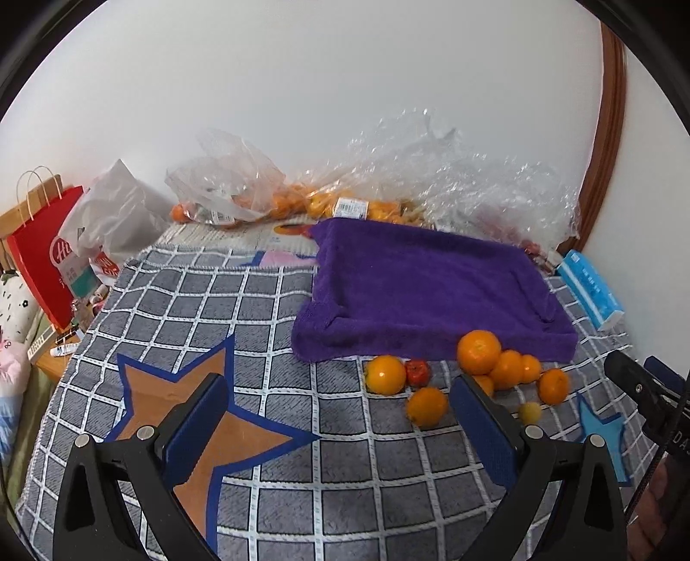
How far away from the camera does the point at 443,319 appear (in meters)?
0.283

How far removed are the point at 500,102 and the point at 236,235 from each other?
1.867ft

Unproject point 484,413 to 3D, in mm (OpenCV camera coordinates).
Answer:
(50, 40, 77)

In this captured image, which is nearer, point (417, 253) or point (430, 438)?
point (430, 438)

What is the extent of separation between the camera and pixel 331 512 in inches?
5.19

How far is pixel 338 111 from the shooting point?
0.390 metres

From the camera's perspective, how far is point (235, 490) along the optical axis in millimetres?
134

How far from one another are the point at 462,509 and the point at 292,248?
0.354 meters

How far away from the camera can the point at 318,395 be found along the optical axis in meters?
0.206

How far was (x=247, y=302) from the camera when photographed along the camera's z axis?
0.893 ft

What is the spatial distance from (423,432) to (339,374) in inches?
3.43

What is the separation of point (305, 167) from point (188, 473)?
0.475 m

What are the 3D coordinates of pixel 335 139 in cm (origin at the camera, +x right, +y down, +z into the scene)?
(-1.0, -29.5, 42.5)

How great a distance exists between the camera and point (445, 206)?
39.7cm

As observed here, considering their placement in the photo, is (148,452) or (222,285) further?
(222,285)

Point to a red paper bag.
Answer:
[43,268]

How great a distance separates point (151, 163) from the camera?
0.411 metres

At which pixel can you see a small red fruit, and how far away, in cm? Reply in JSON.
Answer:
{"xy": [417, 372], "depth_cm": 21.2}

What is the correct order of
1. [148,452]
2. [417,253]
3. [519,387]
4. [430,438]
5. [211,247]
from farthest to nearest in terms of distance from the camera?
1. [417,253]
2. [211,247]
3. [519,387]
4. [430,438]
5. [148,452]
